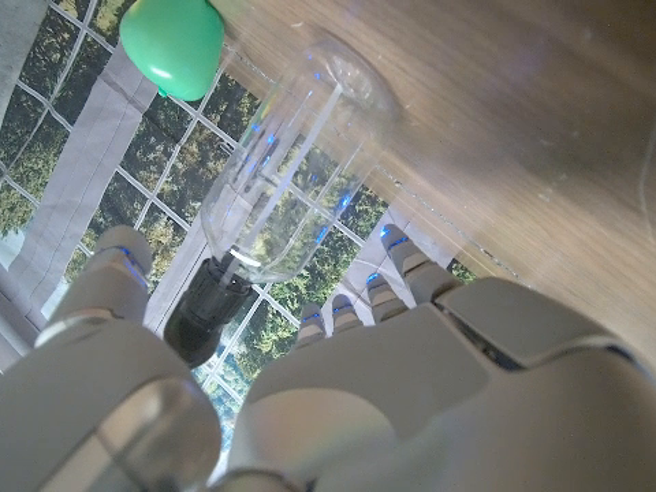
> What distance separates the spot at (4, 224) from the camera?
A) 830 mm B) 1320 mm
A) 830 mm
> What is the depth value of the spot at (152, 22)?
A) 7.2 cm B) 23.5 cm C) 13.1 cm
B) 23.5 cm
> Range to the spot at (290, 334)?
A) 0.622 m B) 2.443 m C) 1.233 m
A) 0.622 m
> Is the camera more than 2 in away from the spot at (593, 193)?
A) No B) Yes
B) Yes
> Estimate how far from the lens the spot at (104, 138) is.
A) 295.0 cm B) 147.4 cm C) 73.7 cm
C) 73.7 cm
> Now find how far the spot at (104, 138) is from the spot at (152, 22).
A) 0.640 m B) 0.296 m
A) 0.640 m
